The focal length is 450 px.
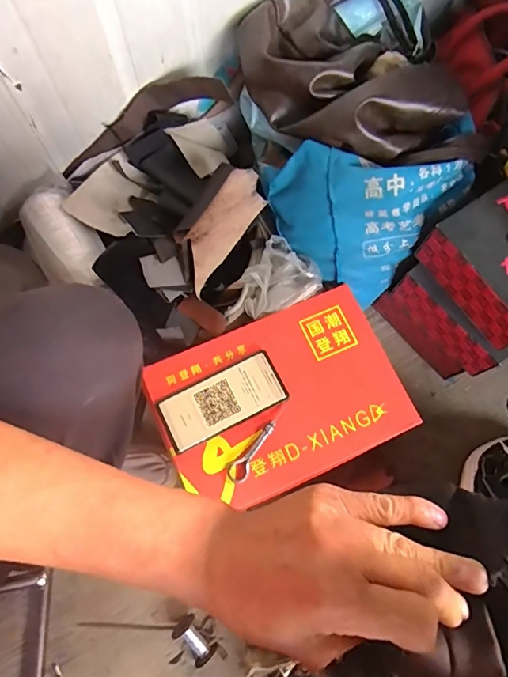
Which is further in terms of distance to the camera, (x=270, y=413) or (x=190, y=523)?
(x=270, y=413)

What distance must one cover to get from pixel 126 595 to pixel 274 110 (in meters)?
0.682

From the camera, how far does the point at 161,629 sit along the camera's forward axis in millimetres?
609

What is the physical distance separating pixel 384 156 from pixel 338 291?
0.177 metres

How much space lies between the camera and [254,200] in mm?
575

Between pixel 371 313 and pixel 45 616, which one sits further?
pixel 371 313

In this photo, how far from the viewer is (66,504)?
25.8cm

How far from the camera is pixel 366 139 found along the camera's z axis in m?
0.529

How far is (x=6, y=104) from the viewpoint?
519 millimetres

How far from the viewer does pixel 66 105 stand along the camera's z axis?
0.551 m

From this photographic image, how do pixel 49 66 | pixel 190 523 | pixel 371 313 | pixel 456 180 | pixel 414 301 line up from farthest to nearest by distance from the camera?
pixel 371 313
pixel 414 301
pixel 456 180
pixel 49 66
pixel 190 523

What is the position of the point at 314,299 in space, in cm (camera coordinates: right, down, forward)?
(8.3, -5.4, 62.0)

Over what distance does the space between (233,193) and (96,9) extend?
22.9 cm

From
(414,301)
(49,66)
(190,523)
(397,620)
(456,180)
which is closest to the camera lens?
(397,620)

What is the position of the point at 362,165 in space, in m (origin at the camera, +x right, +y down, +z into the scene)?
(0.127, -0.204, 0.532)

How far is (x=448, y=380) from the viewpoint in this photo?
2.314 ft

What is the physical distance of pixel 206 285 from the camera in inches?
25.00

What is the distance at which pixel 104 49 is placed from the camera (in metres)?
0.508

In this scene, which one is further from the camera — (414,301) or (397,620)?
(414,301)

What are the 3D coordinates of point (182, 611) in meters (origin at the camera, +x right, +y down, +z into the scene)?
(-0.098, 0.374, 0.618)

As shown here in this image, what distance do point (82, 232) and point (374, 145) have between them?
38.6cm

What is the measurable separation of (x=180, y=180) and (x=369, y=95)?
27.3 centimetres

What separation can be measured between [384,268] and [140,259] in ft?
1.073
